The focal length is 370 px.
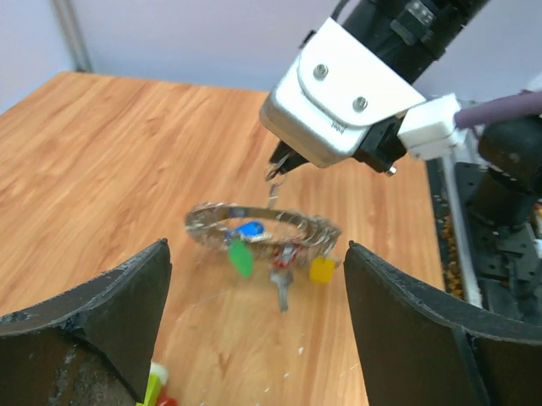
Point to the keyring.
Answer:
[260,230]

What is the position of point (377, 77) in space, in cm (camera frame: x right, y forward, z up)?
(4.2, 14.7, 5.0)

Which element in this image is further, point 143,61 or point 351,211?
point 143,61

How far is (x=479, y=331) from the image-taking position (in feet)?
0.217

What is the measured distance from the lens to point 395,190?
1.623ft

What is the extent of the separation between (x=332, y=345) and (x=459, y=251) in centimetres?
19.9

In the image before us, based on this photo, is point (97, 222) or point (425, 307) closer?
point (425, 307)

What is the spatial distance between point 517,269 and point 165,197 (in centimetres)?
41.7

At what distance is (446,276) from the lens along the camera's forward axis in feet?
1.366

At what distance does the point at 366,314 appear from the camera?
118mm

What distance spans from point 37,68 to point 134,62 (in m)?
0.182

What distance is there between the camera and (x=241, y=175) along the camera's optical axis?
0.512 metres

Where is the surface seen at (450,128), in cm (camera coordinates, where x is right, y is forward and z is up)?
(6.4, 13.1, 2.7)

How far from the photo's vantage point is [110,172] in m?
0.512

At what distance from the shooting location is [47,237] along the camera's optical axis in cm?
42.3

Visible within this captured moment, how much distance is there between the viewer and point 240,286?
1.252 feet

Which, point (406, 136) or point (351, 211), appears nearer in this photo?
point (406, 136)

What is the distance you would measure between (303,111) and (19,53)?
0.721 m
